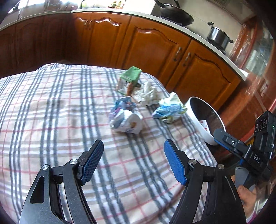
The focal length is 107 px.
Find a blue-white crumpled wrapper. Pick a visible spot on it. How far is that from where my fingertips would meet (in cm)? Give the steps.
Where the fingertips would meet: pixel (133, 141), depth: about 13.1 cm
Blue-white crumpled wrapper: pixel (170, 107), depth: about 20.8 cm
Forward = object depth - fingertip depth = 20.8 - 13.1 = 7.7 cm
Right of the fingertips: about 7.6 cm
Down from the fingertips: about -4.7 cm
Straight-line distance = sqrt(forward^2 + right^2 + down^2) = sqrt(7.7^2 + 7.6^2 + (-4.7)^2) = 11.8 cm
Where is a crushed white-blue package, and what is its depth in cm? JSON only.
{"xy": [126, 118], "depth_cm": 15.9}
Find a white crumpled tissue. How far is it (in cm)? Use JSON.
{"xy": [148, 93], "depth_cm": 23.6}
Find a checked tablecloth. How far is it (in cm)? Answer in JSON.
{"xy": [51, 107], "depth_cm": 16.9}
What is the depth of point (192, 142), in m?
0.222
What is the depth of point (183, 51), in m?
0.540
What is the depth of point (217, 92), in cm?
56.2
